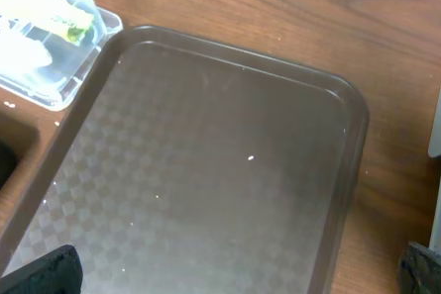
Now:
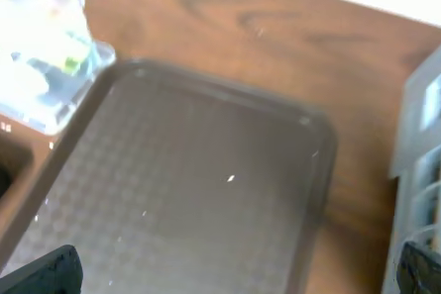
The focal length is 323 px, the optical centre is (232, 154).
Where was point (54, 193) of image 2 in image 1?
[61, 175]
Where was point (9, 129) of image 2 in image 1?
[14, 105]
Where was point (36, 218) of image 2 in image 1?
[44, 201]
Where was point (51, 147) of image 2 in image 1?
[57, 125]
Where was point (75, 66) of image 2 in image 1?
[79, 35]
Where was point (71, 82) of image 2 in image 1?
[76, 53]
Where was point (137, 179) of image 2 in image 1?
[149, 159]
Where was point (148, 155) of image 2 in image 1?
[160, 133]
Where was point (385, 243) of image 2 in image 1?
[421, 228]
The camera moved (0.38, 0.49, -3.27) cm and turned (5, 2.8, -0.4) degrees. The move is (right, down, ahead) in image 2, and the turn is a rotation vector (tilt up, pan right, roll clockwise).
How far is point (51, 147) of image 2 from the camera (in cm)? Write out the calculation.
Same point in image 1: (57, 125)
Lens distortion: small
With the camera's turn undone = (57, 125) rotated by (-5, -2.8, 0.4) degrees = (37, 152)
Parallax in x = 37 - 51 = -14 px
Pixels from centre = 37 - 232 = -195 px
Depth = (focal length * move right - pixels from centre * move ahead) / parallax = (323 * 0.38 - (-195) * (-3.27)) / (-14) = (122.74 - 637.65) / (-14) = -514.91 / (-14) = 36.8 cm
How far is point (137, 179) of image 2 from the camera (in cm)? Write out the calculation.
Same point in image 1: (149, 159)
Lens distortion: small
With the camera's turn undone = (149, 159) rotated by (-5, -2.8, 0.4) degrees = (131, 187)
Parallax in y = 187 - 179 = 8 px, too small to triangulate
Estimated depth ~ 35.7 cm
